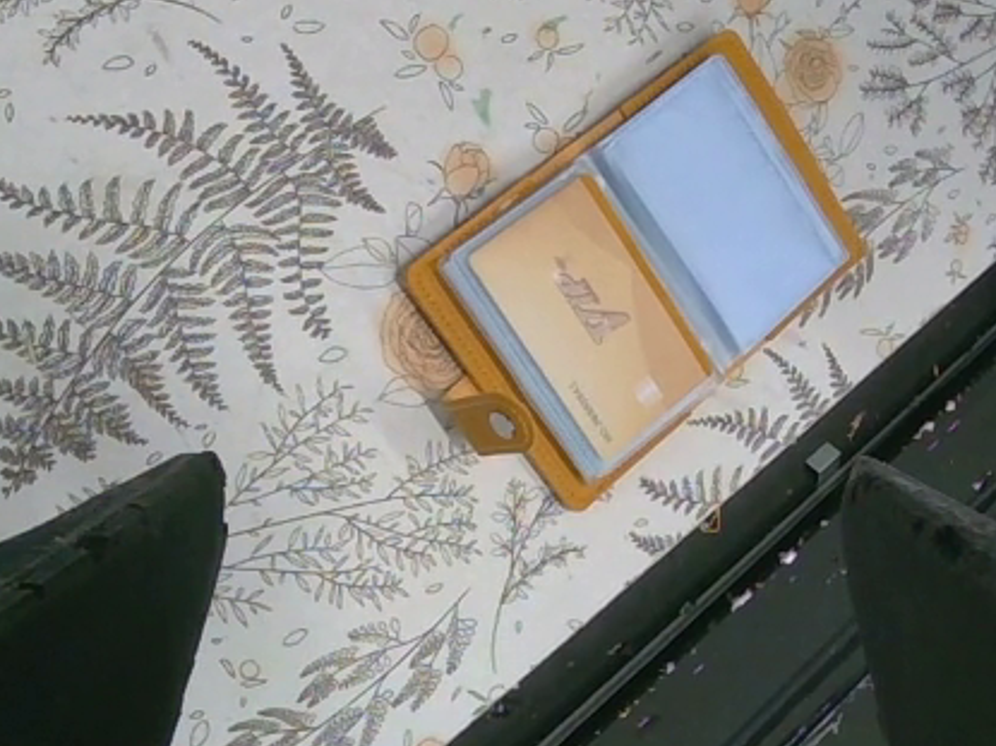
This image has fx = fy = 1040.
What is the position of the beige card expressed in the camera frame? Axes: x forward, y left, z up. Answer in cm. (35.7, -2.6, -0.2)
